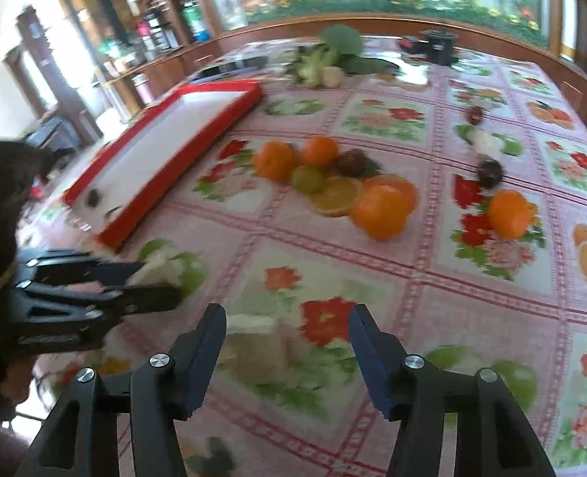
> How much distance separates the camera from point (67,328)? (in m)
0.083
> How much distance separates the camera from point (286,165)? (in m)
0.211
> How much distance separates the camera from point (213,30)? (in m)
1.126
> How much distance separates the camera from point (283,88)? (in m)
0.361
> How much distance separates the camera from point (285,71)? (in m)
0.400
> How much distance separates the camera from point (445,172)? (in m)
0.202
